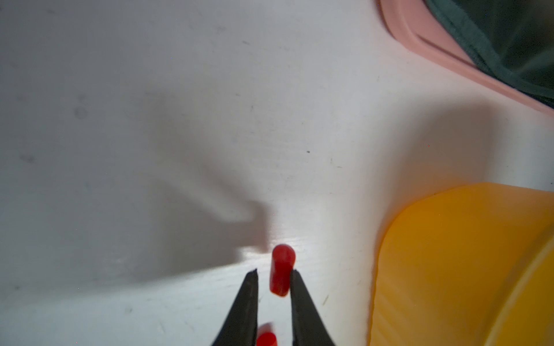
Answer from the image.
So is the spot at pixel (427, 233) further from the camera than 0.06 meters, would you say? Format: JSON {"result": true}
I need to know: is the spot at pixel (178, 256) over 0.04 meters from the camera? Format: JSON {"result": true}
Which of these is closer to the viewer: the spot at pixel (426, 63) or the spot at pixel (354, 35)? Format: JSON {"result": "spot at pixel (354, 35)"}
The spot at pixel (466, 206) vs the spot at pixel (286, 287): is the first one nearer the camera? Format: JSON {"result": false}
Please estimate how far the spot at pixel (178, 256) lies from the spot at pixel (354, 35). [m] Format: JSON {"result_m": 0.132}
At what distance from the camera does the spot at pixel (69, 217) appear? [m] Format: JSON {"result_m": 0.072}
